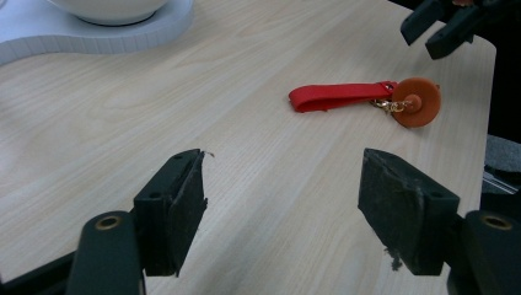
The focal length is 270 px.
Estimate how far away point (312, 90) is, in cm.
22.2
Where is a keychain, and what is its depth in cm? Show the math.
Position in the image: (407, 98)
Edges: (291, 102), (440, 102)
Size in pixels = 440 - 291 = 149 px
Real size: about 11.7 cm
Depth = focal length * real size / size in pixels = 270 * 11.7 / 149 = 21.2 cm
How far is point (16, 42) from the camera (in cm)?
20.7
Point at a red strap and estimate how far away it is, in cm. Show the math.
Position in the image: (313, 97)
Edges: (343, 83), (344, 104)
Size in pixels = sqrt((344 - 343)^2 + (104 - 83)^2) = 21 px
Real size: about 1.8 cm
Depth = focal length * real size / size in pixels = 270 * 1.8 / 21 = 23.1 cm
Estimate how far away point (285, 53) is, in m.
0.279
